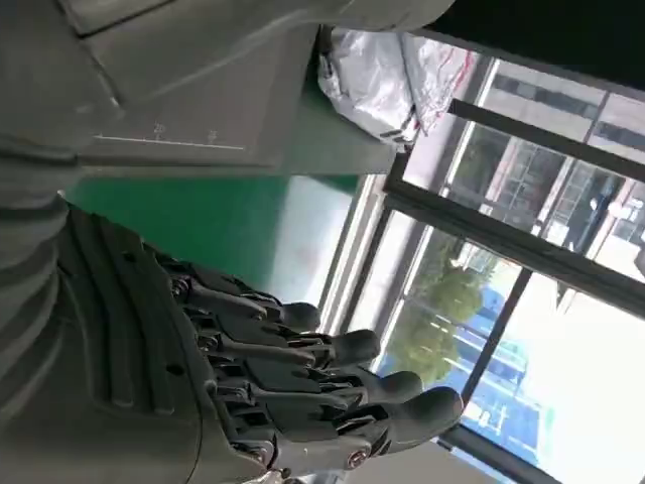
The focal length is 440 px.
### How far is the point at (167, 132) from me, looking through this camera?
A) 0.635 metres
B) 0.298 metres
B

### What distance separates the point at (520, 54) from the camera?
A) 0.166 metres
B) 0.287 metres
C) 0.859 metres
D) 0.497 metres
B

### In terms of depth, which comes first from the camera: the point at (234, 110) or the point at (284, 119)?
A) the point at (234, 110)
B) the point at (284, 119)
A

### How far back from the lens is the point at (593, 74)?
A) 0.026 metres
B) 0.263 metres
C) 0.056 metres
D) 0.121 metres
B

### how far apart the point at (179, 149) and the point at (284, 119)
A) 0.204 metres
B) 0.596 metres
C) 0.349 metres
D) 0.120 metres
D

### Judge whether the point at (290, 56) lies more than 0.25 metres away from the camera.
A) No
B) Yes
B

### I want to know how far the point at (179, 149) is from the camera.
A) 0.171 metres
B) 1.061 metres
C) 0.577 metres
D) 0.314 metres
D

